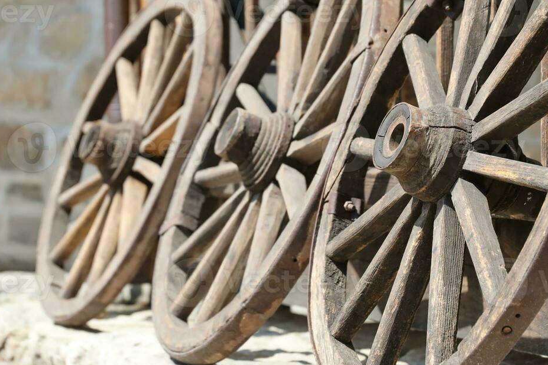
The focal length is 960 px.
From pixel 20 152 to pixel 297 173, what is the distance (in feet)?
9.57

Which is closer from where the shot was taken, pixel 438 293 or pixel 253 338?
pixel 438 293

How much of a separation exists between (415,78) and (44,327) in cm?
201

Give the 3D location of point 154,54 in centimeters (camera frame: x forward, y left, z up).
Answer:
(419, 52, 56)

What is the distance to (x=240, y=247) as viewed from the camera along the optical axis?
119 inches

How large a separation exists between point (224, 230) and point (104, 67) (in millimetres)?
1681

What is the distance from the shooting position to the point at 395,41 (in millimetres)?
2678

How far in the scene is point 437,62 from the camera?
292cm

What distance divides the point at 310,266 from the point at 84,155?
1.69 meters

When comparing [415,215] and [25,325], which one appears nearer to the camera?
[415,215]

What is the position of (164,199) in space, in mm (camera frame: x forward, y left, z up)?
(3576, 411, -65)

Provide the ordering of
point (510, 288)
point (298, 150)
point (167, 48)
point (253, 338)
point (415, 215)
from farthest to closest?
point (167, 48), point (253, 338), point (298, 150), point (415, 215), point (510, 288)

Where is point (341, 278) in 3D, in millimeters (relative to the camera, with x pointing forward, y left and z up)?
(2557, -179, -254)

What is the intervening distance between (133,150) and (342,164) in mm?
1511

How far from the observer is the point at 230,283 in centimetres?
300

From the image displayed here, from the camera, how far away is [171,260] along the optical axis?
10.8 ft

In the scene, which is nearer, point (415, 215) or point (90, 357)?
point (415, 215)

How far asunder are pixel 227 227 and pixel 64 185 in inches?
60.4

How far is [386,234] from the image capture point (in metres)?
2.74

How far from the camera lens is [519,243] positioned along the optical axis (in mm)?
2581

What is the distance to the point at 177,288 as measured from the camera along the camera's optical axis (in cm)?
325

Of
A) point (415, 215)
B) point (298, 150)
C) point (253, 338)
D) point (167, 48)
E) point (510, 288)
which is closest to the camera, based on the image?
point (510, 288)

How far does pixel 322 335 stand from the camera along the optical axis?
8.03 feet
